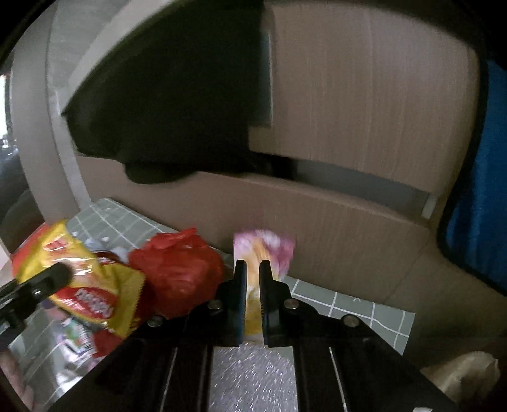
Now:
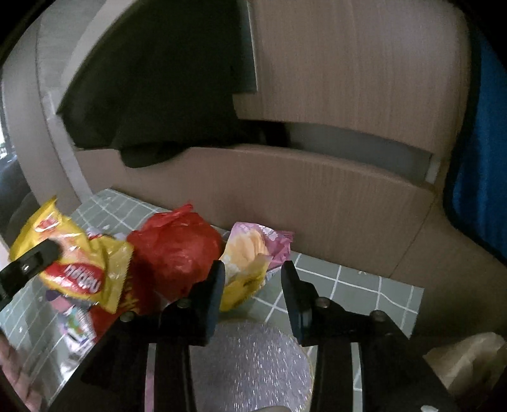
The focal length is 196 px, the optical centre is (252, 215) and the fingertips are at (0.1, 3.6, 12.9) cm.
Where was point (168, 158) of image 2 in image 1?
[174, 179]
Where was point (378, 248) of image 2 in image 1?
[373, 277]
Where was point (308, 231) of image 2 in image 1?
[306, 259]
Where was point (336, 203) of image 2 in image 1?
[336, 236]
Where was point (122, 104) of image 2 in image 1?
[132, 119]
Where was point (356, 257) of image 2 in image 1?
[352, 285]
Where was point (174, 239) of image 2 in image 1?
[179, 263]
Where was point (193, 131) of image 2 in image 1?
[202, 156]
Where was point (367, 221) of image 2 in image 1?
[365, 252]
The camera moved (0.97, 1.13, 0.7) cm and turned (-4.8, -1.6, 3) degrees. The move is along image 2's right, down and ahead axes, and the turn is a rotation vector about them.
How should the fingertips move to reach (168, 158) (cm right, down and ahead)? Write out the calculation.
In image 1: (174, 179)
Lens distortion: too large to triangulate
Depth ≈ 21.5 cm
Right of the camera ≈ -10.2 cm
Down from the camera ≈ -7.0 cm
Offset = (right, down, depth) - fingertips = (-10.2, -7.0, 21.5) - (0.1, 3.6, 12.9) = (-10.3, -10.6, 8.6) cm
Would closing now pinch that exact spot? no
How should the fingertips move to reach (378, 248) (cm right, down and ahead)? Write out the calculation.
In image 1: (373, 277)
Lens distortion: too large to triangulate
Depth ≈ 15.8 cm
Right of the camera ≈ 12.1 cm
Down from the camera ≈ 3.2 cm
Offset = (right, down, depth) - fingertips = (12.1, 3.2, 15.8) - (0.1, 3.6, 12.9) = (12.0, -0.4, 2.9) cm
Would closing now pinch that exact spot? no
